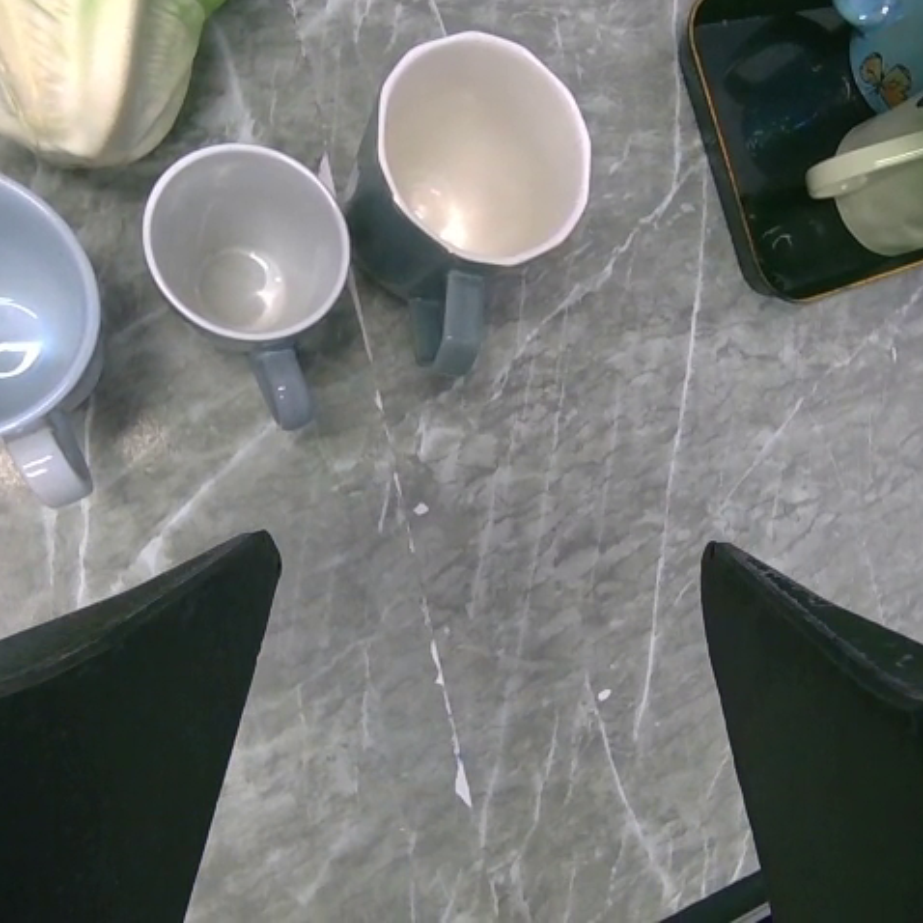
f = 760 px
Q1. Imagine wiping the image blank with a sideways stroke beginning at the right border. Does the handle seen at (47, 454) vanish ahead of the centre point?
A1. No.

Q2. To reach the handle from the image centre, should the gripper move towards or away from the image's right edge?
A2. Away from.

